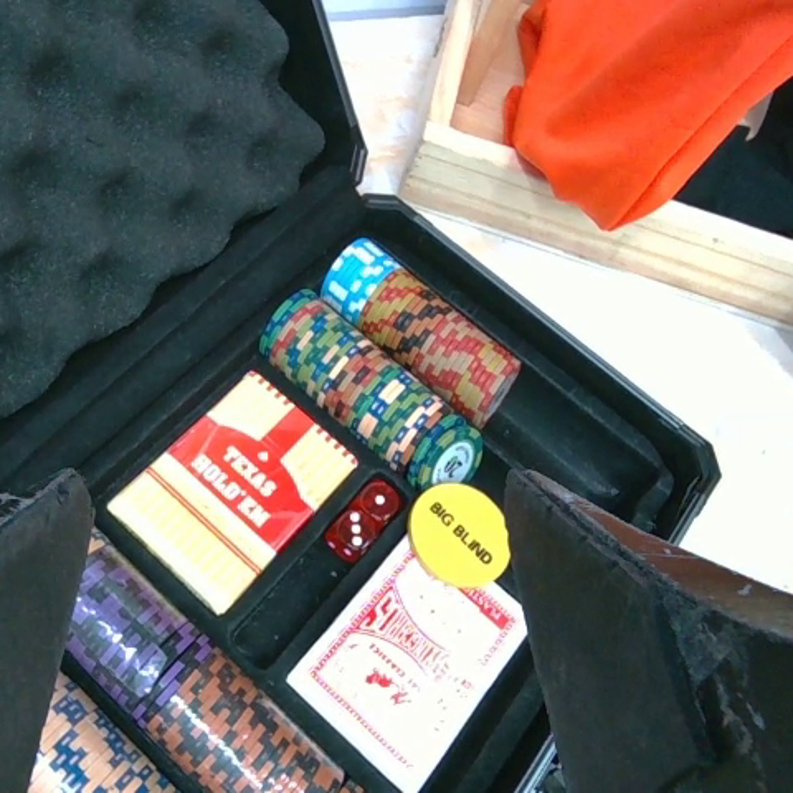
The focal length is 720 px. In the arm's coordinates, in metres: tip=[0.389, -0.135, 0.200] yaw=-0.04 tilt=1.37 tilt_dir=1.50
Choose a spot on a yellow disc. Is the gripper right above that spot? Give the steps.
Yellow disc: pixel (456, 516)
Going straight down, the gripper lands at: (241, 634)
Offset right in the image ≈ 0.093 m
Offset up in the image ≈ 0.051 m
Image right, in the arm's axes = (cos(yaw), sin(yaw)) = (cos(-0.04), sin(-0.04)) = (0.999, -0.040)
Image up, in the arm's axes = (-sin(yaw), cos(yaw)) = (0.040, 0.999)
Move = offset right × image right + offset up × image up = 0.093 × (0.999, -0.040) + 0.051 × (0.040, 0.999) = (0.095, 0.047) m
Goal = tip + move = (0.389, -0.135) + (0.095, 0.047) = (0.484, -0.088) m
Length of the move = √(0.095² + 0.047²) = 0.106 m
Lined up (within 0.02 m)? 0.106 ≥ 0.02, so no
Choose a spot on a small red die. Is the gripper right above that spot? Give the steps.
Small red die: pixel (354, 529)
Going straight down, the gripper lands at: (241, 634)
Offset right in the image ≈ 0.047 m
Offset up in the image ≈ 0.044 m
Image right, in the arm's axes = (cos(yaw), sin(yaw)) = (cos(-0.04), sin(-0.04)) = (0.999, -0.040)
Image up, in the arm's axes = (-sin(yaw), cos(yaw)) = (0.040, 0.999)
Move = offset right × image right + offset up × image up = 0.047 × (0.999, -0.040) + 0.044 × (0.040, 0.999) = (0.049, 0.042) m
Goal = tip + move = (0.389, -0.135) + (0.049, 0.042) = (0.438, -0.093) m
Length of the move = √(0.049² + 0.042²) = 0.065 m
Lined up (within 0.02 m)? 0.065 ≥ 0.02, so no
